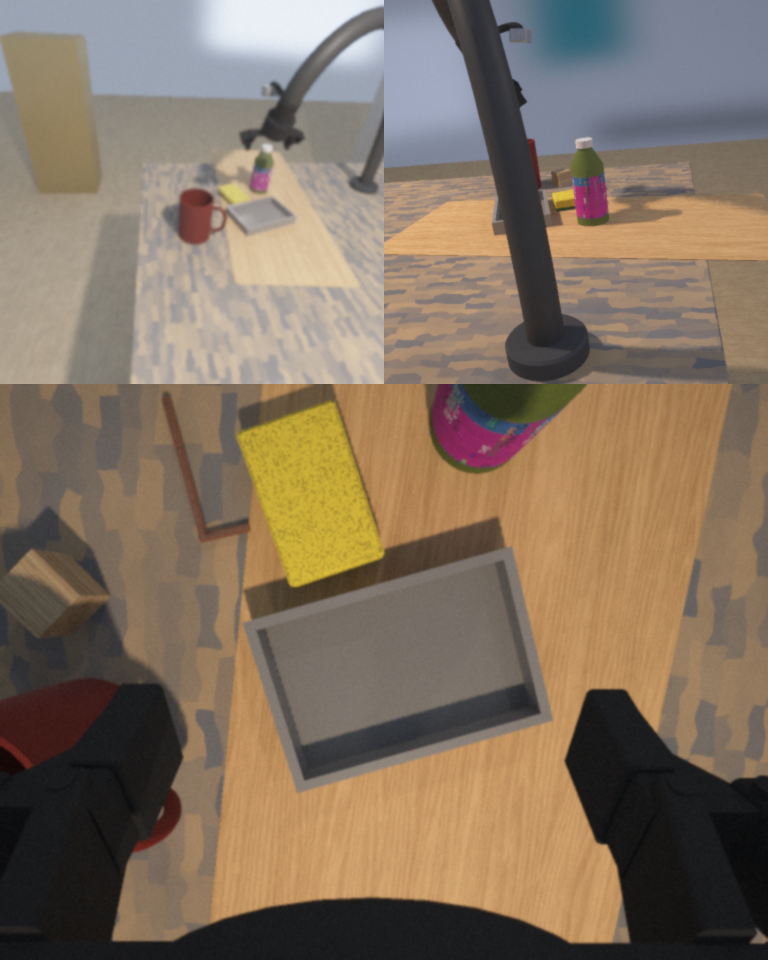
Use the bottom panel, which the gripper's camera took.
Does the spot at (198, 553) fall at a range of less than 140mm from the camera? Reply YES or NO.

NO

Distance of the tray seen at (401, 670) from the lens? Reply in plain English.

Its depth is about 328mm.

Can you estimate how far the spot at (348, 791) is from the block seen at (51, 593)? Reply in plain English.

Roughly 211mm in a straight line.

